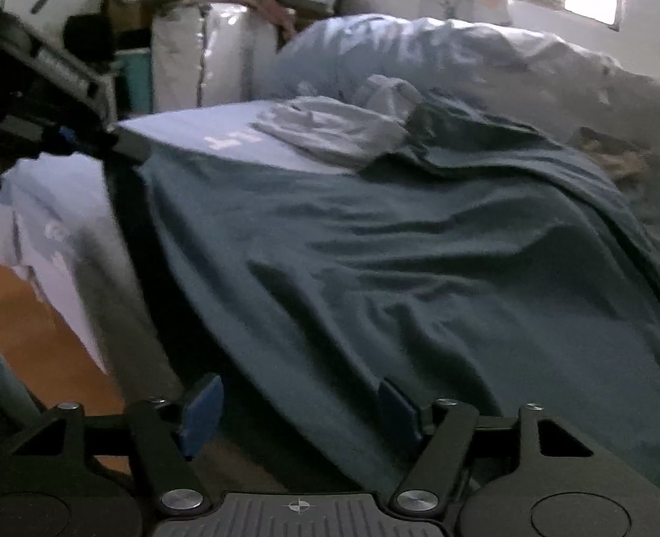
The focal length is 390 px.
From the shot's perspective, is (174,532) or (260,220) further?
(260,220)

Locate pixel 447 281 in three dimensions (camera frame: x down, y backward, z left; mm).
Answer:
(11, -340, -103)

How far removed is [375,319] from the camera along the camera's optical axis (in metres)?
0.29

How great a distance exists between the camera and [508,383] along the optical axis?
0.854 ft

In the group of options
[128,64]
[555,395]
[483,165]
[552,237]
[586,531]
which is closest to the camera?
[586,531]

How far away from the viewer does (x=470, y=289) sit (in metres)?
0.34

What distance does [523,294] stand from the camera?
33.7 centimetres

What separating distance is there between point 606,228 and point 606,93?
0.50 m

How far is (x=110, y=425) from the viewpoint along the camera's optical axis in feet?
0.25

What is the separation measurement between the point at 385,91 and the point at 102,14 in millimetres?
1385

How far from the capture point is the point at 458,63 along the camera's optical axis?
2.524 feet

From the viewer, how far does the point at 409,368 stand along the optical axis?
26.2 centimetres

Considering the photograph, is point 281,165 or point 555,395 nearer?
point 555,395

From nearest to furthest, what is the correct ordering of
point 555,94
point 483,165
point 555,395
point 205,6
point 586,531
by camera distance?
1. point 586,531
2. point 555,395
3. point 483,165
4. point 555,94
5. point 205,6

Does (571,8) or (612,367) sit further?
(571,8)

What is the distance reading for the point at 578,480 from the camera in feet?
0.18

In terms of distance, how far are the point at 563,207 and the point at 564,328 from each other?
0.496 ft

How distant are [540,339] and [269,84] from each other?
1.01 meters

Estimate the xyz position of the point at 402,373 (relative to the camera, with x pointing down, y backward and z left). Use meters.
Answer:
(0.069, -0.256, -0.049)

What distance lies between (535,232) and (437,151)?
0.709ft

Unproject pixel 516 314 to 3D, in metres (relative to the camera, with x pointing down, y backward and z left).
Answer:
(0.038, -0.322, -0.164)

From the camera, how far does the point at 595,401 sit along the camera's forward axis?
0.25 meters

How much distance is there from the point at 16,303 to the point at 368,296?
3.341 feet
